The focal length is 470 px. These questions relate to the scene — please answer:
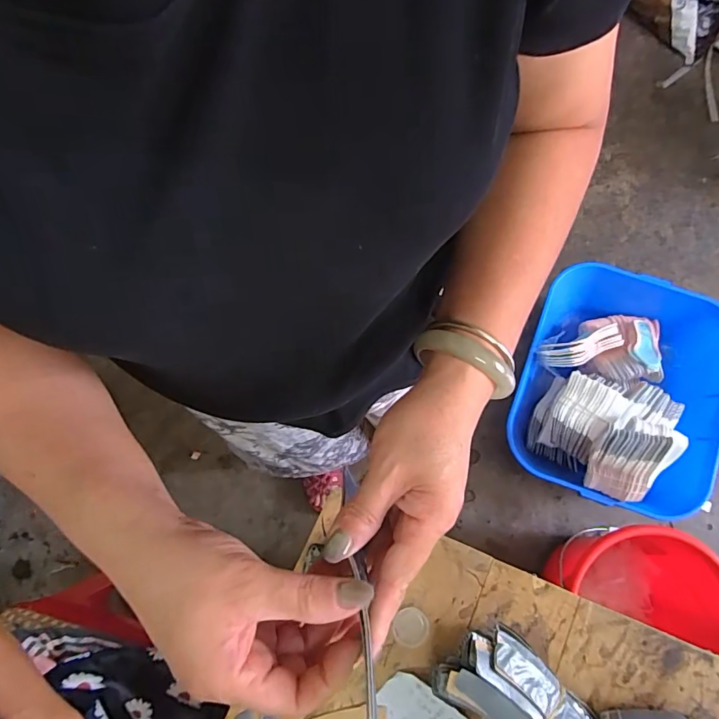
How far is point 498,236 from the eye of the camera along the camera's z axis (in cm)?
30.4

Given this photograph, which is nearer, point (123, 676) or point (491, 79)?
point (491, 79)

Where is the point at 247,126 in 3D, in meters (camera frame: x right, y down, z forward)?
(-0.037, -0.078, 0.174)

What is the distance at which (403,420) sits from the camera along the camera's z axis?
259mm

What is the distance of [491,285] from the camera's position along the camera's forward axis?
0.301 meters

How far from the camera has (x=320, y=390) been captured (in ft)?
1.158

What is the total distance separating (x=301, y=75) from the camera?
0.558 ft

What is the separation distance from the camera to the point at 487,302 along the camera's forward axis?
298mm

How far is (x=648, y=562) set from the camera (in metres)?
1.012

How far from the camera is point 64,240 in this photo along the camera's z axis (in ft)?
0.597

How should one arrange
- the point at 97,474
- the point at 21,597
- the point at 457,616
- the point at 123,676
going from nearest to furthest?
the point at 97,474 → the point at 457,616 → the point at 123,676 → the point at 21,597

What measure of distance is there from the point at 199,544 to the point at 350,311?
0.467 ft

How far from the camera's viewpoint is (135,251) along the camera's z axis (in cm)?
19.2

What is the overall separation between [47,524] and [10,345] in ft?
4.324

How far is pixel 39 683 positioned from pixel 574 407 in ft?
3.481

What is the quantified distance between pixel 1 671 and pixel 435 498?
1.866ft

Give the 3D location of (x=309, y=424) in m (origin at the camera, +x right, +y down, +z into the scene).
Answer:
(-0.047, 0.067, 0.473)

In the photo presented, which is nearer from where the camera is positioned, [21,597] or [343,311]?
[343,311]

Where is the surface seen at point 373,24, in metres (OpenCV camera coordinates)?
(0.006, -0.109, 0.166)

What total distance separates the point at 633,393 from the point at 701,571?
1.393ft

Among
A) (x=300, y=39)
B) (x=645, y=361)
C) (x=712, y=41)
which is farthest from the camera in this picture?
(x=712, y=41)

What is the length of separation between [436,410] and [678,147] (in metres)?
1.769

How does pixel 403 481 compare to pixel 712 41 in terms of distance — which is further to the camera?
pixel 712 41
